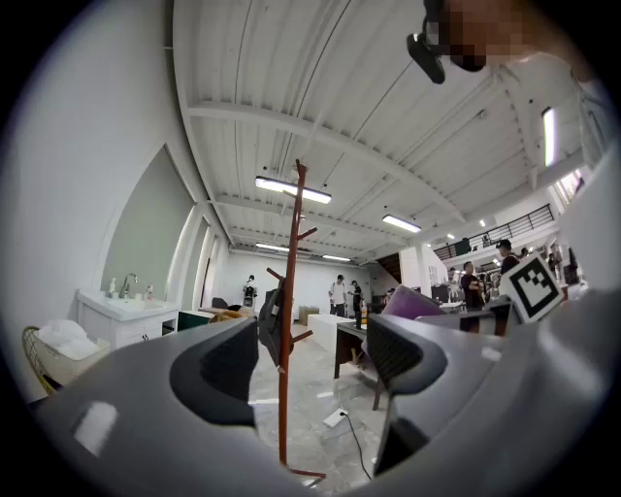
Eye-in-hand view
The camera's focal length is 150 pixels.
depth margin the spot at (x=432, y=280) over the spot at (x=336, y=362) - 2.6 m
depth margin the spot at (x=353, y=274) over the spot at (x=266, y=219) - 1.5 m
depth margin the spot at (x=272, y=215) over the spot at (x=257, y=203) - 0.5 m
